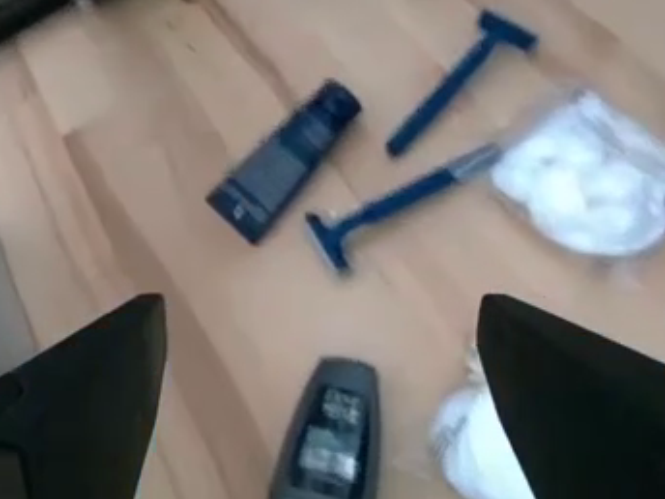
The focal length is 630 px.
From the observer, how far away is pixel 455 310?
32.8 cm

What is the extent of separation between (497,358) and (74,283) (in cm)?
31.6

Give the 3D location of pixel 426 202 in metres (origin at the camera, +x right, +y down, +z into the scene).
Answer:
(0.051, -0.027, 0.354)

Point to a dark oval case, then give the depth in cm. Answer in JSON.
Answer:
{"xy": [321, 449], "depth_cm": 27.5}

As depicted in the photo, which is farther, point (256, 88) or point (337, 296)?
point (256, 88)

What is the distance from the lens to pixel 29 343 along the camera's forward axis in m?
0.345

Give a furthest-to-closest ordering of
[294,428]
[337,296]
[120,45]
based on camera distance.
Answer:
[120,45], [337,296], [294,428]

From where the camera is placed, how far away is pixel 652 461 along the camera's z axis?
7.0cm

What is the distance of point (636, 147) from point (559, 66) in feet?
0.257

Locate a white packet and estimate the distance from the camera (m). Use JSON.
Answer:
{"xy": [486, 457], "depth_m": 0.275}

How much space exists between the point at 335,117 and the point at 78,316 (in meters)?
0.188

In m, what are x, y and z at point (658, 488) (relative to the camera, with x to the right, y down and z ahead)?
(0.034, 0.025, 0.070)

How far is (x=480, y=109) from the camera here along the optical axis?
0.373m

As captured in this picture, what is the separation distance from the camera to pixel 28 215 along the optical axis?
15.19 inches

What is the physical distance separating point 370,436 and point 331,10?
0.281 m

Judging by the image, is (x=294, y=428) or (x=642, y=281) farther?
(x=642, y=281)

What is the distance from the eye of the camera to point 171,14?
44.0 centimetres

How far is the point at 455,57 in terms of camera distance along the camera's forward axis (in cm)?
39.1

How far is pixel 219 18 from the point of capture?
43.2cm
